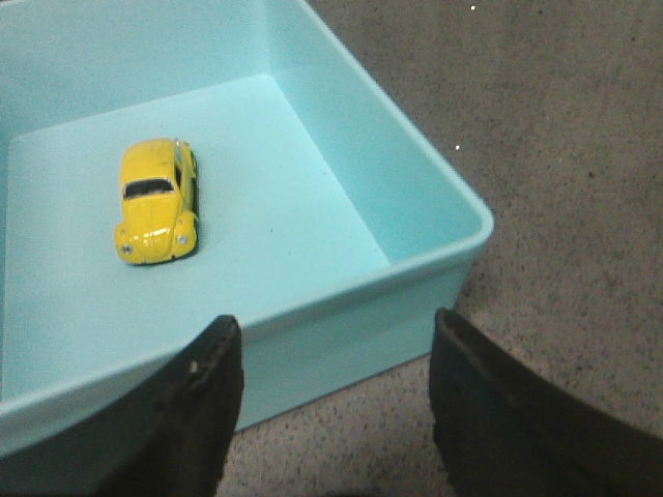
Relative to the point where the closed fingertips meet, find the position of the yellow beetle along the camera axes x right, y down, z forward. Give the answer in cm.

(-10.2, -3.0, 18.1)

